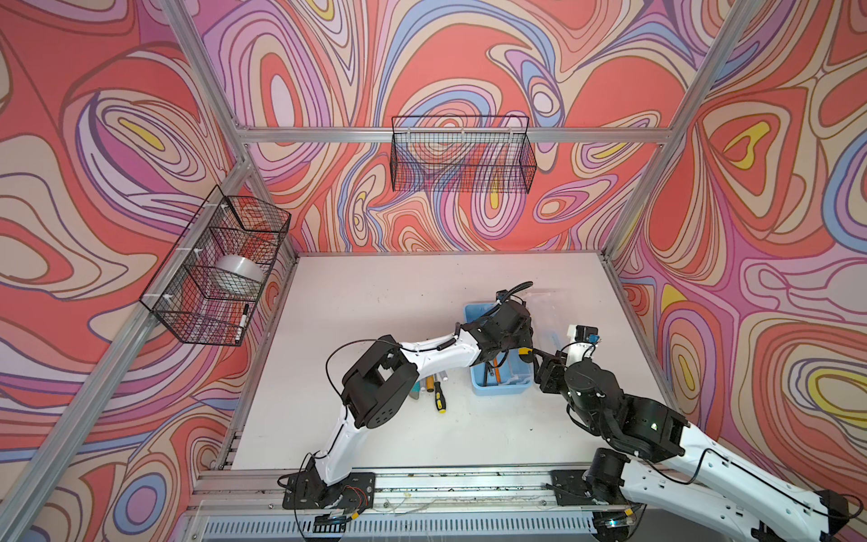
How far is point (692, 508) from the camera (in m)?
0.547
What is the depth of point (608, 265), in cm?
127.5
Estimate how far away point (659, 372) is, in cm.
98.8
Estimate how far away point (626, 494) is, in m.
0.619
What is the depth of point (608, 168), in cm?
103.5
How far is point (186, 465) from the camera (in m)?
0.732
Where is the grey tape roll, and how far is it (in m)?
(240, 277), 0.712 m
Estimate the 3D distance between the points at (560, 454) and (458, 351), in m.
0.444
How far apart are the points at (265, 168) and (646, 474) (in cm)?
121.8
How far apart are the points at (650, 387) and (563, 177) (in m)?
0.670
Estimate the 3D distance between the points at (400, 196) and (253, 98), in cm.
47.2
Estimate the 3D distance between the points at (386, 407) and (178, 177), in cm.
68.2
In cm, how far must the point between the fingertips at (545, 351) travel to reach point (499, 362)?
12.0
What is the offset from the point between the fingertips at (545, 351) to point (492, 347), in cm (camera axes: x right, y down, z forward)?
-12.3, -1.5, -3.9
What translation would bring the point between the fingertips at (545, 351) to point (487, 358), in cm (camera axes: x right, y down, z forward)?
-13.4, 0.7, -4.0
